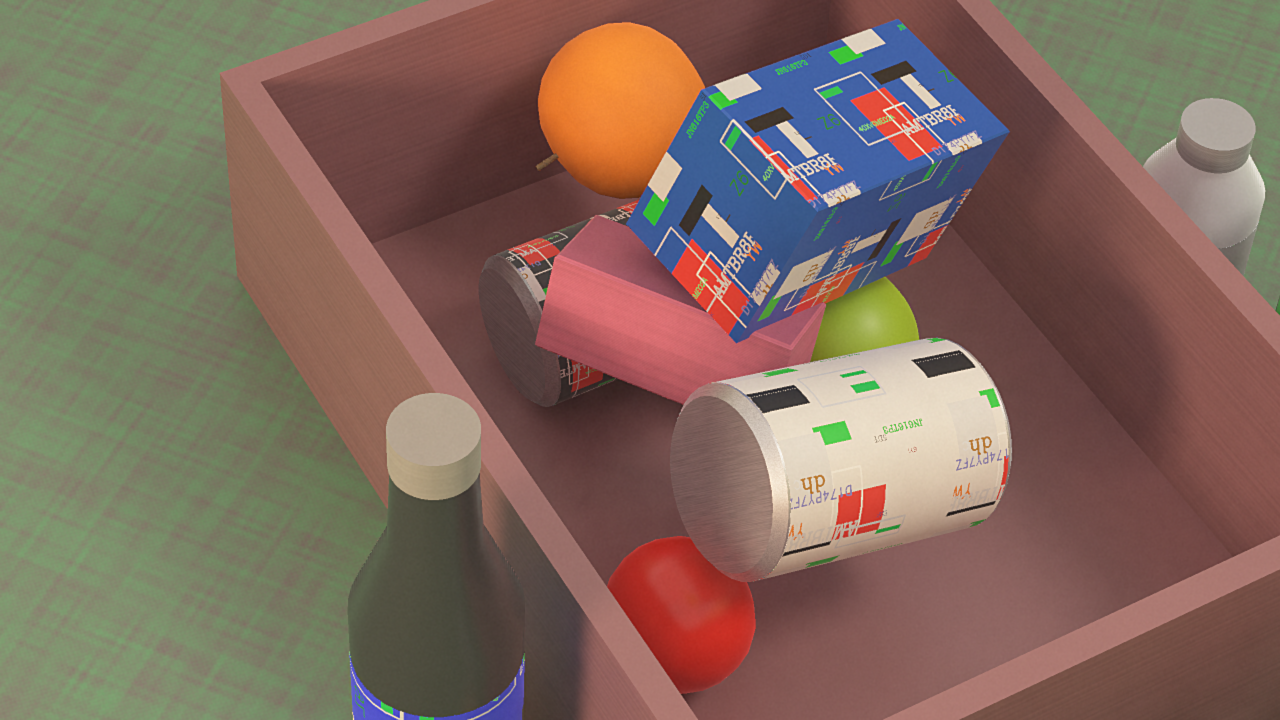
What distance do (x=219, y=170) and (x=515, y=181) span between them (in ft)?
0.432

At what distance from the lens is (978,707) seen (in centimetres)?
104.7

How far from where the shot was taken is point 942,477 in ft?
3.729

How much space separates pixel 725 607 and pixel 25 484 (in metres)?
0.298

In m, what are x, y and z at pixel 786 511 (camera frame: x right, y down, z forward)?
(0.052, 0.054, 1.100)

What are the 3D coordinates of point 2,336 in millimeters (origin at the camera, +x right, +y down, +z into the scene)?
(-268, -10, 1297)

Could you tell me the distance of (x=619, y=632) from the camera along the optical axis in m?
1.062

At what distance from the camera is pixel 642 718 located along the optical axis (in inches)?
41.43

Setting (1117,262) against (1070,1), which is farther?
(1070,1)

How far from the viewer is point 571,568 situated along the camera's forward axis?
1079mm

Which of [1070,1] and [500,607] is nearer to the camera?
[500,607]

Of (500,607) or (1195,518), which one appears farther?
(1195,518)

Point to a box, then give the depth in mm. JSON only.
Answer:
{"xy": [814, 177], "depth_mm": 1124}

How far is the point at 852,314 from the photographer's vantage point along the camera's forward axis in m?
1.232

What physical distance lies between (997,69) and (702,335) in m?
0.192

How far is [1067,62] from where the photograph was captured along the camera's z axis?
1.433 m

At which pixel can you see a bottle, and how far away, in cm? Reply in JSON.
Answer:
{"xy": [436, 583], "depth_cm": 100.6}

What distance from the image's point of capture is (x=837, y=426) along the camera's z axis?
1.114 meters

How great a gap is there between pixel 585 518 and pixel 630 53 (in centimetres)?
19.1
